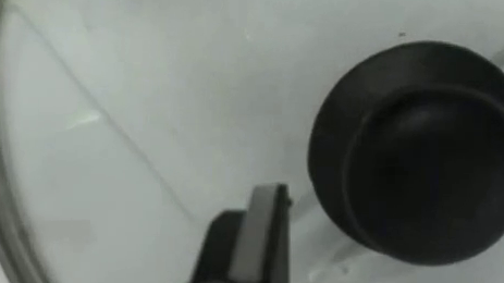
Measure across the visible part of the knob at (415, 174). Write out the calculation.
True span ≈ 5.6 cm
Edge pixels: (391, 257), (454, 45)
Apparent span = √((454 − 391)² + (257 − 45)²) = 221 px
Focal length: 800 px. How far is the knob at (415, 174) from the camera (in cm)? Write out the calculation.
Depth = focal length × true span / apparent span = 800 × 5.6 / 221 = 20.3 cm
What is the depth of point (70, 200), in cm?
24.7
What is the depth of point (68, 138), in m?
0.242
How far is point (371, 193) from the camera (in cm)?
18.6
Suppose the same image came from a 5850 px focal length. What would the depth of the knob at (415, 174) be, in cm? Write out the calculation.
Depth = focal length × true span / apparent span = 5850 × 5.6 / 221 = 148.2 cm
